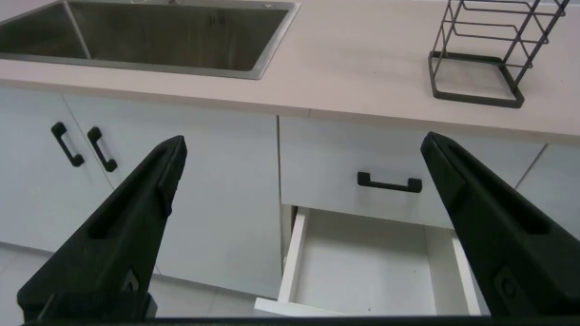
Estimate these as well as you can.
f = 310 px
Distance, the open white drawer at (371, 255) to the spot at (0, 184)? (in cm)
Answer:
92.4 centimetres
distance from camera to the spot at (0, 184)? (in cm)
Answer:
76.2 centimetres
distance from camera to the spot at (434, 123)? (in cm)
Answer:
42.3 centimetres
How far back from the lens is the open white drawer at (371, 255)? (in cm)
Answer:
71.9 centimetres
From the camera, how far is the spot at (346, 28)? (in cm)
Answer:
70.1 centimetres
What's the range from the camera to the spot at (305, 257)? (in cm)
Answer:
71.5 centimetres
